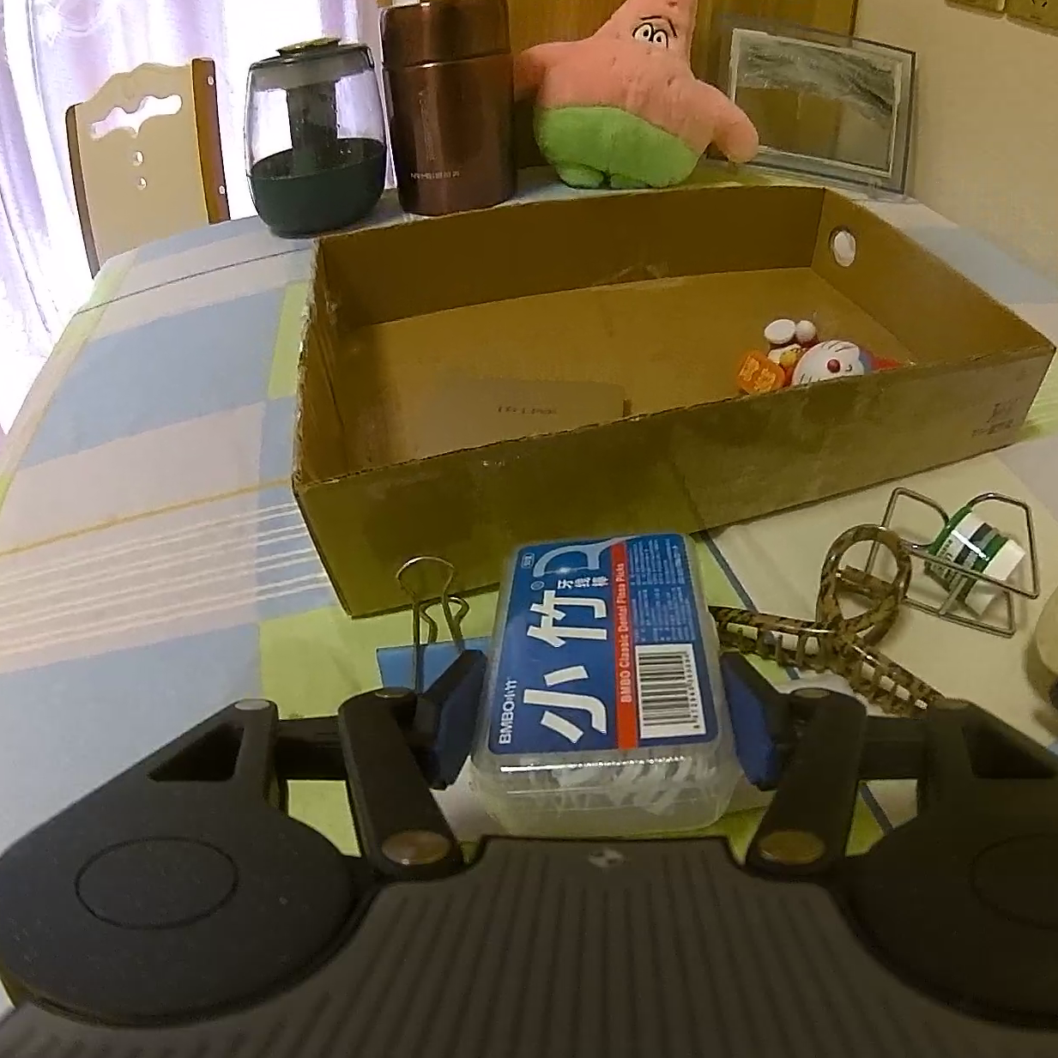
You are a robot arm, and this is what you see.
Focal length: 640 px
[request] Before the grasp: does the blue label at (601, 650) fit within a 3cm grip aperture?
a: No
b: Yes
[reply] a
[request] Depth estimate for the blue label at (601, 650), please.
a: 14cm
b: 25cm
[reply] a
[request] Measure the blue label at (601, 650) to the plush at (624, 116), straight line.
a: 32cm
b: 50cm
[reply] b
